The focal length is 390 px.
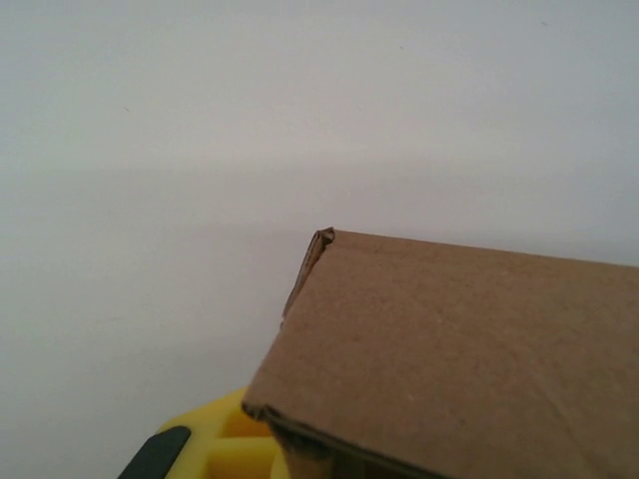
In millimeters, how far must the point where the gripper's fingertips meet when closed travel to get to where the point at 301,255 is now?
91

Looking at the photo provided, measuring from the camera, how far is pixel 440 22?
32.6 centimetres

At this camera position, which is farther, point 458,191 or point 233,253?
point 458,191

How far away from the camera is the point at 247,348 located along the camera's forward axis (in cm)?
15.3

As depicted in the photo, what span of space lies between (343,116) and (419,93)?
60mm

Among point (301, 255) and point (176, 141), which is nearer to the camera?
point (301, 255)

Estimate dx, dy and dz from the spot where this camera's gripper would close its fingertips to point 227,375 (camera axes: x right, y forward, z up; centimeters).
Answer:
(-3.5, 5.3, -1.6)

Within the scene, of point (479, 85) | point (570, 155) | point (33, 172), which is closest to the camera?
point (33, 172)

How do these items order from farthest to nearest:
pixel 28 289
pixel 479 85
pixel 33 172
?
pixel 479 85 → pixel 33 172 → pixel 28 289

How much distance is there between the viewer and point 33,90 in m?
0.242

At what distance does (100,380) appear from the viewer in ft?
0.468

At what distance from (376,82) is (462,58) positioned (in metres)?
0.079

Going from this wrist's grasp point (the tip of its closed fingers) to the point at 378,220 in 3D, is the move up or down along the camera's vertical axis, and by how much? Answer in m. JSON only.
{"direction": "up", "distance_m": 0.044}

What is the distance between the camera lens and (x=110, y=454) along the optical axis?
0.129 metres

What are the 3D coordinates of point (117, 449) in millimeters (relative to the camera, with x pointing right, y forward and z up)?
(-67, 130, -71)

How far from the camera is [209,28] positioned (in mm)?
298

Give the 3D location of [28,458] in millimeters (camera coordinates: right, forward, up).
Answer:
(-94, 128, -72)

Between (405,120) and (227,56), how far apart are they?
0.135 meters

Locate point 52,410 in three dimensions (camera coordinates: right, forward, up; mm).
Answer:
(-93, 136, -60)

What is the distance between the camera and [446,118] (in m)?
0.247

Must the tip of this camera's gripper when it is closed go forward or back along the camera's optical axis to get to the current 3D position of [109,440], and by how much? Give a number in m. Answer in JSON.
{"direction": "forward", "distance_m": 0.039}

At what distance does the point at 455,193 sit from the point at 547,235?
0.162ft

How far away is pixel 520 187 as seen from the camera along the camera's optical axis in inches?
8.44

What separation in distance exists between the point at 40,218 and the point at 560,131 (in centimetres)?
29.8

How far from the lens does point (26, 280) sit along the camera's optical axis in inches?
6.50

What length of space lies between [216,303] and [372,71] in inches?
7.91

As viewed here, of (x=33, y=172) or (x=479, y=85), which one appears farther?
(x=479, y=85)
